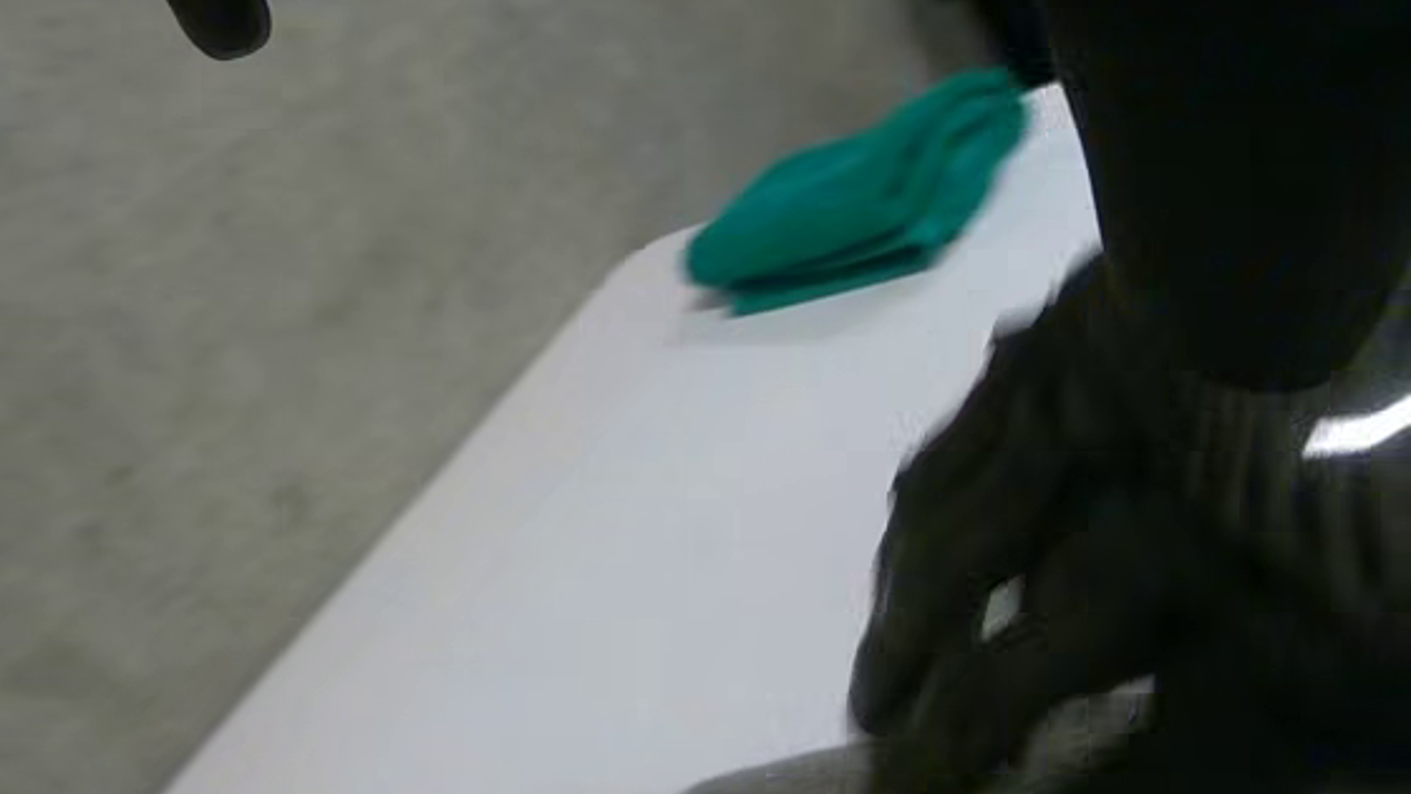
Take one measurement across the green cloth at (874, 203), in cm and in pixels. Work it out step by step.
True span ≈ 23.6 cm
Opposite edges: (706, 285), (1021, 133)
Apparent span = √((1021 - 706)² + (285 - 133)²) = 350 px
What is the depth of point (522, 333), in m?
0.91
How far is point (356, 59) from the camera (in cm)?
86.0
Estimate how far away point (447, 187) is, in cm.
89.6
